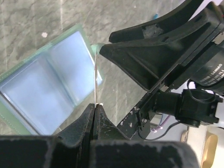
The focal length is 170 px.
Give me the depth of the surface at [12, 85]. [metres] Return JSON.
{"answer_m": 0.187}
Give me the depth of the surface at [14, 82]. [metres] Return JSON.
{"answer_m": 0.188}
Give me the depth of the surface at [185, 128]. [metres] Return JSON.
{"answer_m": 0.829}
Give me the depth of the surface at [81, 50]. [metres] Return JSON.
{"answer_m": 0.261}
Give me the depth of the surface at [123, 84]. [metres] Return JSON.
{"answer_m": 0.362}
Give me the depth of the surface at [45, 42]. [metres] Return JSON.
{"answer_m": 0.213}
